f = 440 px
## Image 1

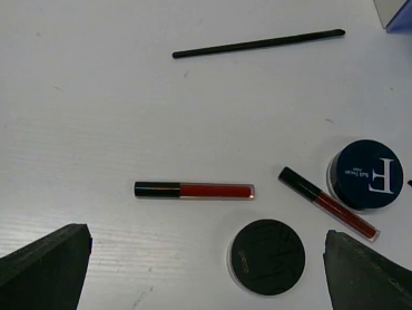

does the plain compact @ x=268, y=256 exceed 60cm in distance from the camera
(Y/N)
N
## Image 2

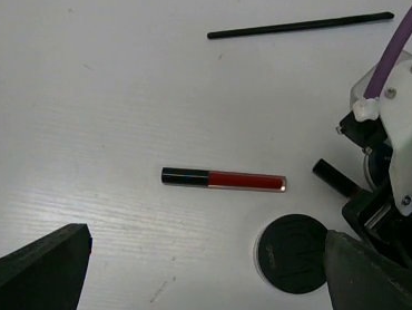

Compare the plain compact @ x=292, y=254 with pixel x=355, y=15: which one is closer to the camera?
plain compact @ x=292, y=254
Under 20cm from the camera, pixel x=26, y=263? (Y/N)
Y
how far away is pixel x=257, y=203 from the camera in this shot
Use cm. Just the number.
36.8
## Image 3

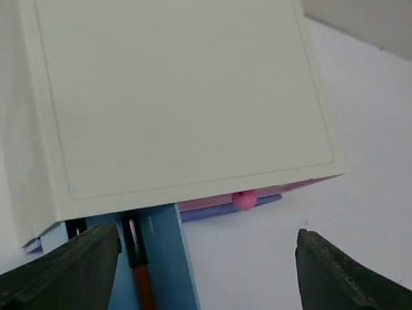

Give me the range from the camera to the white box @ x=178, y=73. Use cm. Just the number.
30.3
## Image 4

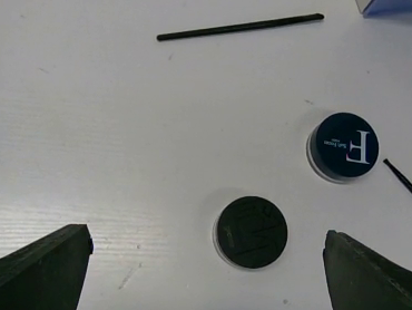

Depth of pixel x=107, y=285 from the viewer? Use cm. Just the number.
36.6
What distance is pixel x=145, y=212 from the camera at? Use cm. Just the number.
38.7
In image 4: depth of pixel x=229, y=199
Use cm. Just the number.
40.1
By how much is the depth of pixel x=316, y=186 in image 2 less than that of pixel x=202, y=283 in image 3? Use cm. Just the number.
6.7
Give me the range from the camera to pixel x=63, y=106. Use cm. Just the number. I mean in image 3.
25.8
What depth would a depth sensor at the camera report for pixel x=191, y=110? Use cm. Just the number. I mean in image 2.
38.7
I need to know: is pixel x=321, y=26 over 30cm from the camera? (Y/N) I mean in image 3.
Y
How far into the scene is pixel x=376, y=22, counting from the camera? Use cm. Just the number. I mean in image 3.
64.6
